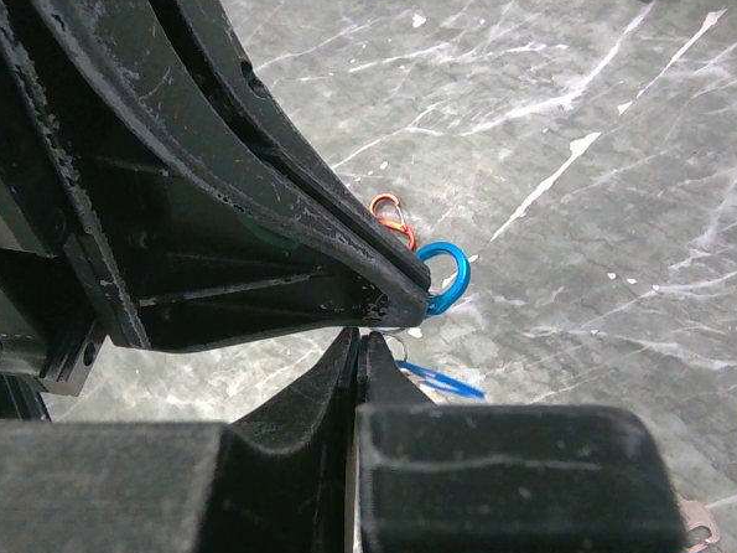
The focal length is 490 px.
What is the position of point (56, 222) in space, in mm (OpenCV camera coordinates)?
(-59, -10, 92)

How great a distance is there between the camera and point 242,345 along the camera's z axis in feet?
1.145

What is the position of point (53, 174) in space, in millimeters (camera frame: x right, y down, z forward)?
(-57, -18, 89)

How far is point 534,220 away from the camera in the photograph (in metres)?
0.307

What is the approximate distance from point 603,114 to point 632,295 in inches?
4.92

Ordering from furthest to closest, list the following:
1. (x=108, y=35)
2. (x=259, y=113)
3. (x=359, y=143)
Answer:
(x=359, y=143) → (x=259, y=113) → (x=108, y=35)

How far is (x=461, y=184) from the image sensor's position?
13.14 inches

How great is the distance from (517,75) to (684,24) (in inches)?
4.35

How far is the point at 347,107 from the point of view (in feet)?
1.285

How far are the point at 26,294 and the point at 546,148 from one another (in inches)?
11.94

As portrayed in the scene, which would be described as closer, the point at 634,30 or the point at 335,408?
the point at 335,408

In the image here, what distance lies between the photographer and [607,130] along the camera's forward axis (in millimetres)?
311

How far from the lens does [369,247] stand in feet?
0.441

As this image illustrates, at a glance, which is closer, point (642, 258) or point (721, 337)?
point (721, 337)

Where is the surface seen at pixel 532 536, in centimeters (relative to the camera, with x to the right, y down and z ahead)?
(1.2, 1.9, 3.5)

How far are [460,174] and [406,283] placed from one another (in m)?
0.214

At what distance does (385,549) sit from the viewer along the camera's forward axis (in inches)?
1.39

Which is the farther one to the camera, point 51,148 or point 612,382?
point 612,382

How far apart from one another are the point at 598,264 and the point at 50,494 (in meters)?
0.298

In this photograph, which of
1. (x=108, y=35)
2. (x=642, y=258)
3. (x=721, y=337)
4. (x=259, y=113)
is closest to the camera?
(x=108, y=35)

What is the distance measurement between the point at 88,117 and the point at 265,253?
56 mm

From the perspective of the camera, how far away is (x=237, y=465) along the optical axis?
40 millimetres

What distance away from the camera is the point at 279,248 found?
0.134 metres
